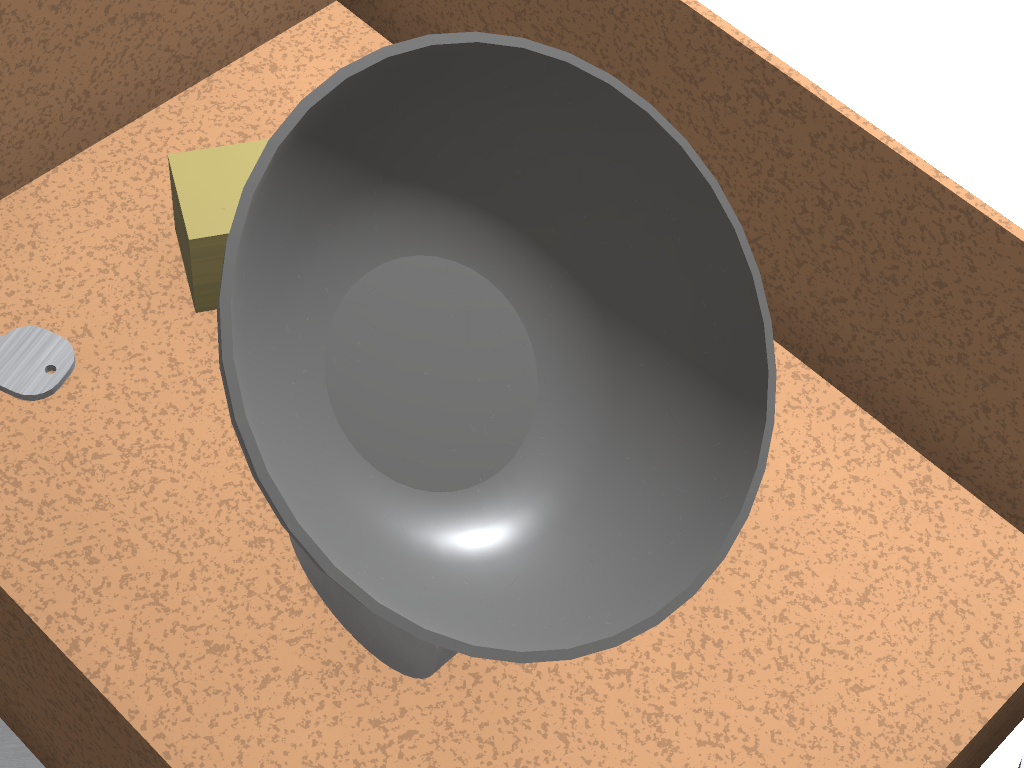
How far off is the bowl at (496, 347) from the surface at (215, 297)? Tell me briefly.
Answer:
147 mm or so.
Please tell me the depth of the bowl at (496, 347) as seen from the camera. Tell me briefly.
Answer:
The bowl at (496, 347) sits about 541 mm away.
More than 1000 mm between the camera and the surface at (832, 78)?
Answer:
nope
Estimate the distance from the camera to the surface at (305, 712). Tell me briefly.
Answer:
About 560 mm.
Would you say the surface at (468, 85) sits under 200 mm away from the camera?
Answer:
nope
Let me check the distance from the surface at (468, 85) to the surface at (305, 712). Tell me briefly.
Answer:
~202 mm
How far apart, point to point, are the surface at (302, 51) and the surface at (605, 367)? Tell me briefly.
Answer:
About 252 mm apart.
